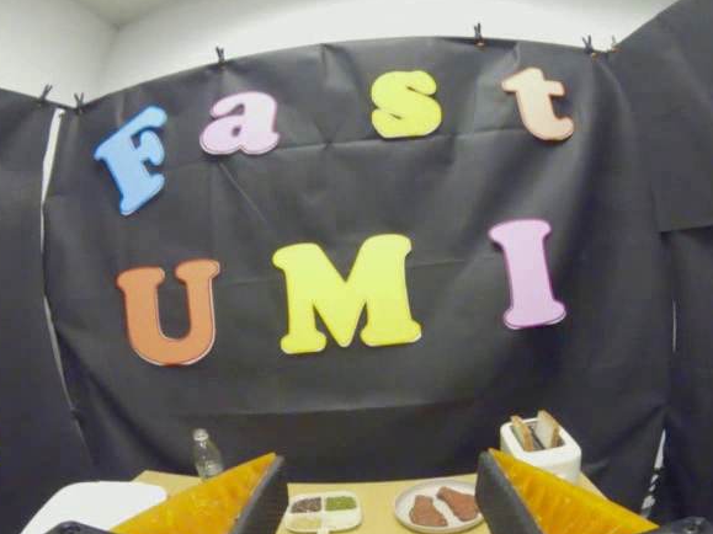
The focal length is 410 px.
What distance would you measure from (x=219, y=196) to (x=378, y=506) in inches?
38.88

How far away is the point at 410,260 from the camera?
102.3 centimetres

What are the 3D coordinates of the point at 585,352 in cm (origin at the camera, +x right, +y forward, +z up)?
(62.8, 93.1, -25.3)

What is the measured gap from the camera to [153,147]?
107.2 cm

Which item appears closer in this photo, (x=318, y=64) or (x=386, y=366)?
(x=386, y=366)

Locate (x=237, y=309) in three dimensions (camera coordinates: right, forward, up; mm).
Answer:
(-319, 1017, -123)

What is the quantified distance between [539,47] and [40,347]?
1.99m

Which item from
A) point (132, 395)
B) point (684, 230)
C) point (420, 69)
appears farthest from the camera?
point (420, 69)

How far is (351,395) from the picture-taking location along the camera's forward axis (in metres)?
0.96

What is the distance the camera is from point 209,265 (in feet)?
3.40

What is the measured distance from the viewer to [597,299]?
950 mm

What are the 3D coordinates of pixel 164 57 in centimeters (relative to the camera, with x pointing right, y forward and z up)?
(-79.0, 126.4, 99.9)

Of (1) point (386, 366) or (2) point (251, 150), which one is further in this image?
(2) point (251, 150)

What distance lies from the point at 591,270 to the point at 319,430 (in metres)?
0.90

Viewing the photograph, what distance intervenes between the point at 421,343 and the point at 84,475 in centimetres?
117.2

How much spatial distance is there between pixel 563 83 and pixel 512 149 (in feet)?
1.35

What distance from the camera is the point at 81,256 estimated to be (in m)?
1.02

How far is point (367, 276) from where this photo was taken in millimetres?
1024

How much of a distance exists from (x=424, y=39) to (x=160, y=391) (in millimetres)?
1514

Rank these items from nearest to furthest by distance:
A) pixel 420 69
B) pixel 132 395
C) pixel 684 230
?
pixel 684 230 → pixel 132 395 → pixel 420 69

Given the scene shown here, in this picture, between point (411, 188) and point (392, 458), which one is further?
point (411, 188)

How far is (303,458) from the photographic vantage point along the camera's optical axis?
0.94 m

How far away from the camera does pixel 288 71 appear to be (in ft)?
3.73
